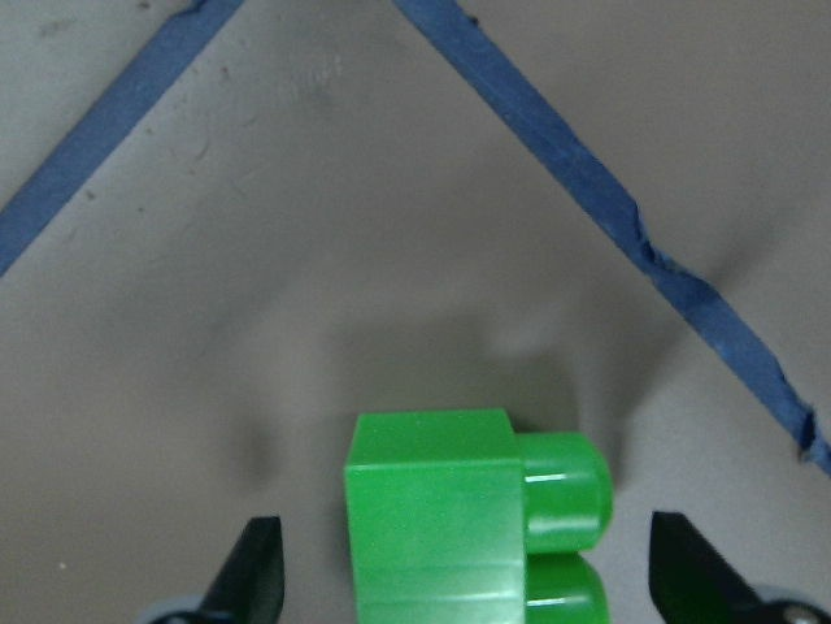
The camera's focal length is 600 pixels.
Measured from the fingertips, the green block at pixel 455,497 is 1.6 in away.
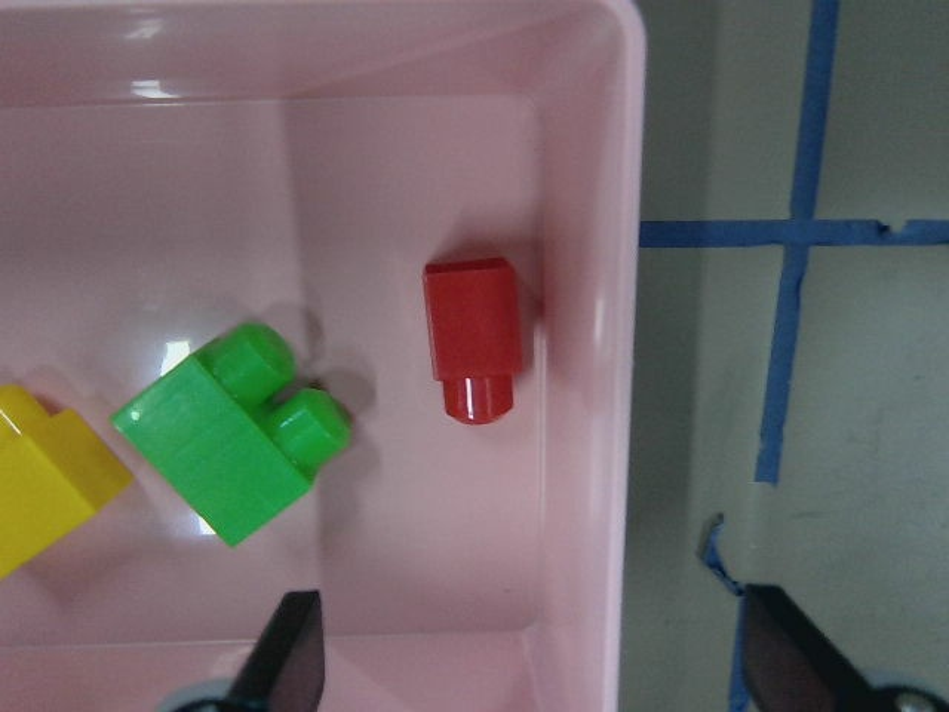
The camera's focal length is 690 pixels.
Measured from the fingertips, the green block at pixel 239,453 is 5.0 in away.
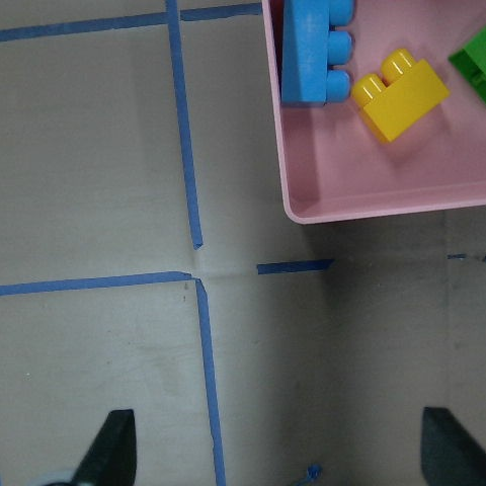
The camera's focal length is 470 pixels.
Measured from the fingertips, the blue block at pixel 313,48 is 12.7 in away.
